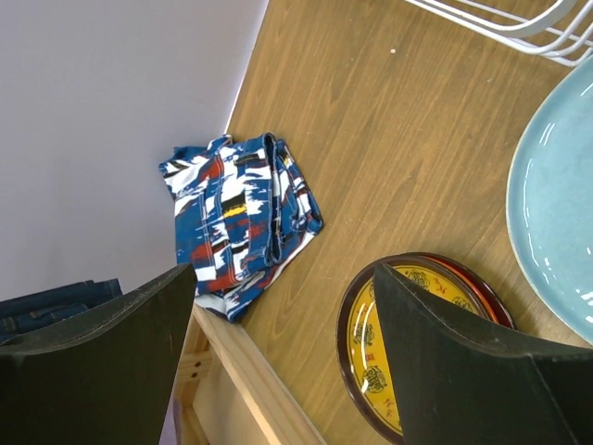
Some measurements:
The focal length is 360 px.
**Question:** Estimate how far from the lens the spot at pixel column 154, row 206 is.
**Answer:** Somewhere near 25.9 inches.

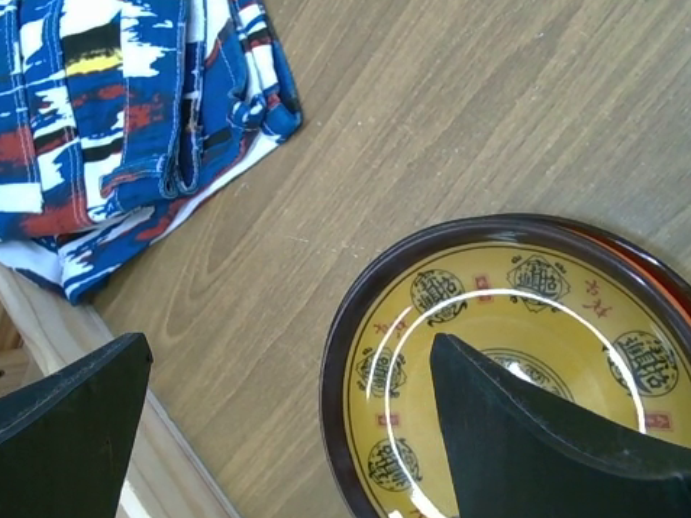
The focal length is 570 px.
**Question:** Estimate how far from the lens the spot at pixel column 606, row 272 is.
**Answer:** Somewhere near 7.6 inches.

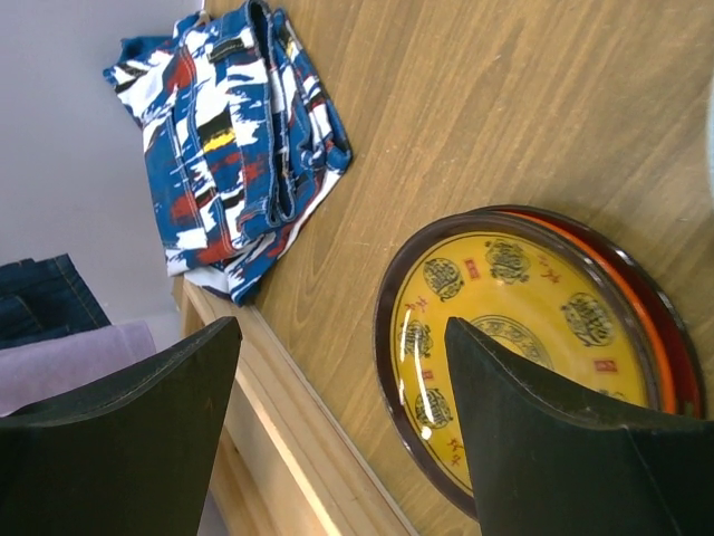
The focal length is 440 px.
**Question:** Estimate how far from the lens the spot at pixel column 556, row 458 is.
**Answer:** Somewhere near 2.7 inches.

